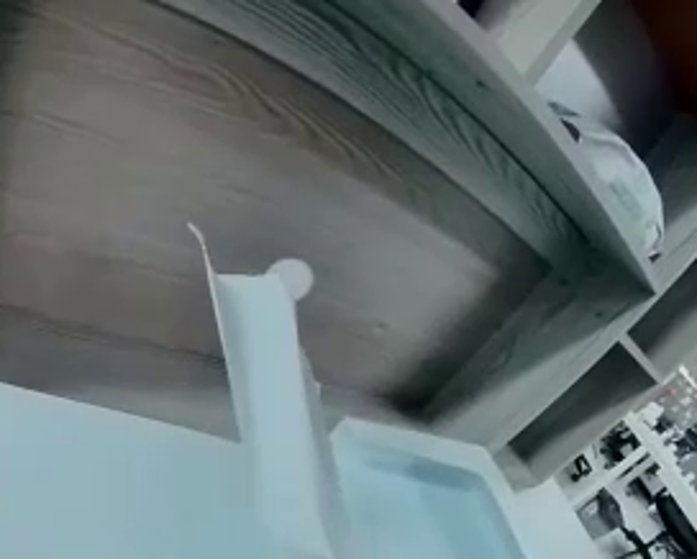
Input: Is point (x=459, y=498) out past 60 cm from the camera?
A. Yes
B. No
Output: B
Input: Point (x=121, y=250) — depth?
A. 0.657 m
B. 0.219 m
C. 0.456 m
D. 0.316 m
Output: D
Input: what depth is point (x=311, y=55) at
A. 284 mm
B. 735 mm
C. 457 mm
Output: A
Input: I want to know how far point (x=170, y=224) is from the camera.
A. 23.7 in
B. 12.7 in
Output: B
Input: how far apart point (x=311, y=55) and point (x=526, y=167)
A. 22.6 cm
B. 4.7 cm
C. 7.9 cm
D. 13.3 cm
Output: A
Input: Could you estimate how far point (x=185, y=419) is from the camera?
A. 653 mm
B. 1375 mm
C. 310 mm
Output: C
